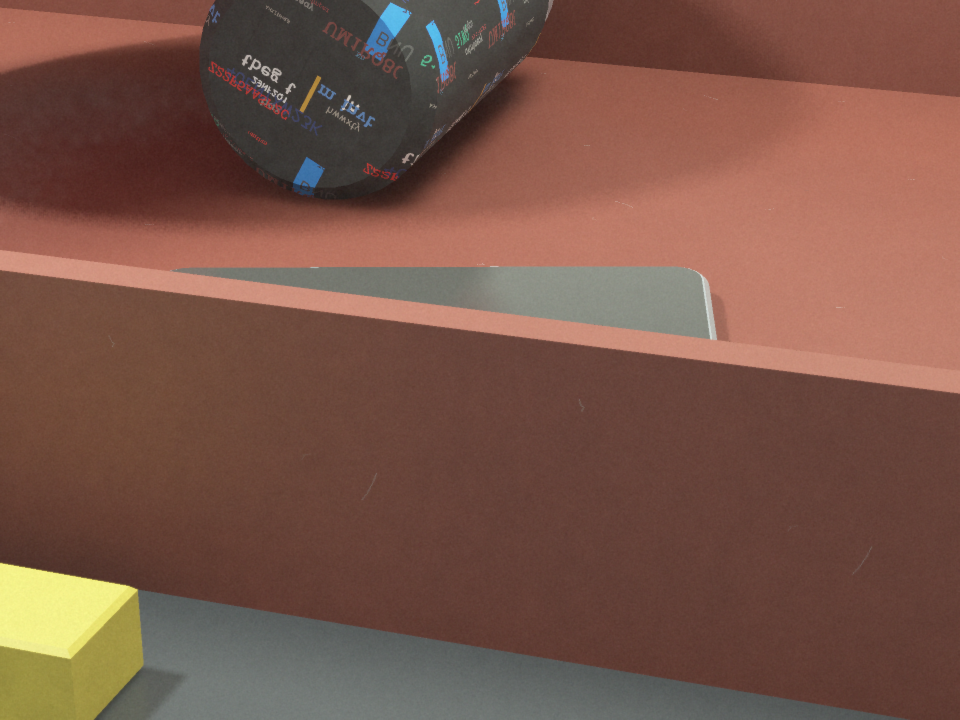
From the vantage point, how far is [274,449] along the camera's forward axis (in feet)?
1.799

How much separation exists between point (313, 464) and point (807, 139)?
33.6 centimetres

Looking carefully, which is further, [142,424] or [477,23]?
[477,23]

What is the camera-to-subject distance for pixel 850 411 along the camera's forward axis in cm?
49.9

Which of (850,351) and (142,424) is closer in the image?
(142,424)

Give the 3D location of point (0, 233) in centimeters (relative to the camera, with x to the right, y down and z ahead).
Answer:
(-14.5, -3.8, 76.9)

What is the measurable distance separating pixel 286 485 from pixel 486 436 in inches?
1.96

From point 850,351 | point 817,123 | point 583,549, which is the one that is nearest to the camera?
point 583,549

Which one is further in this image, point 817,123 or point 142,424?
point 817,123

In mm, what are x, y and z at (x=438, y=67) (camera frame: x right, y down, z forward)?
(-12, -88, 763)

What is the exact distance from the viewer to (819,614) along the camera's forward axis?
520mm

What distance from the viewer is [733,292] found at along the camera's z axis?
72.0cm

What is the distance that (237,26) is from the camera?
0.770m

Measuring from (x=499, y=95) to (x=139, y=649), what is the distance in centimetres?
38.1

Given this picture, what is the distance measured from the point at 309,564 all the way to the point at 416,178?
27.0 cm

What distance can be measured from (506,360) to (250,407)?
0.061m

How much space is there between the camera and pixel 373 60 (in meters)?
0.760

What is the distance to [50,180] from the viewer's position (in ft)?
2.657

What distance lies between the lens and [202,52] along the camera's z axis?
0.782m

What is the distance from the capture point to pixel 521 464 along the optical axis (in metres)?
0.529

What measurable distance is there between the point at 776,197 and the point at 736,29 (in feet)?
0.397

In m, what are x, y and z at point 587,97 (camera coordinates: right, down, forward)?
(0.037, -0.091, 0.877)

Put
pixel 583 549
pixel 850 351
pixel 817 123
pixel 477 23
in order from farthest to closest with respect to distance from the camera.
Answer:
1. pixel 817 123
2. pixel 477 23
3. pixel 850 351
4. pixel 583 549
